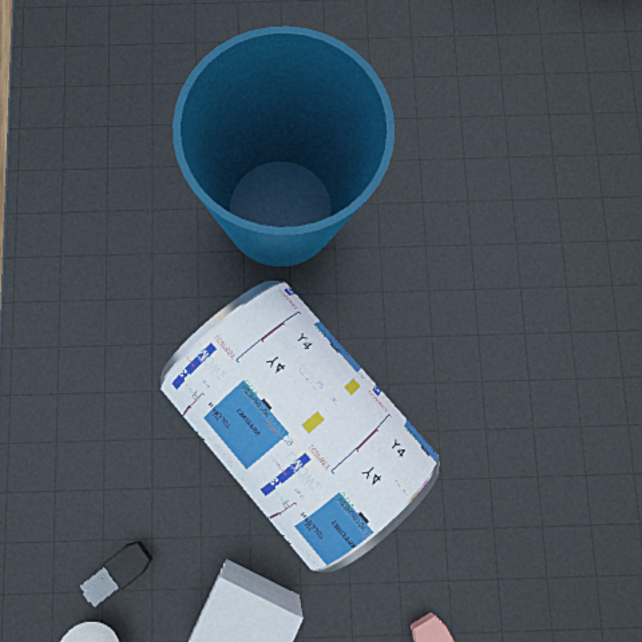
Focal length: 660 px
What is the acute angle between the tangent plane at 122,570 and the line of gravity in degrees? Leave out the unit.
90
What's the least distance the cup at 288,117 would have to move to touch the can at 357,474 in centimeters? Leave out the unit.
1.2
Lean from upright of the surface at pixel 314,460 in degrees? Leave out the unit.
81
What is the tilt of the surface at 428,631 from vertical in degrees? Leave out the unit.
79
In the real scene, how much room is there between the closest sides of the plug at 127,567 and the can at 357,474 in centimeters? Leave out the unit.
6.1
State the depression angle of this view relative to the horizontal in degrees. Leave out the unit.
80
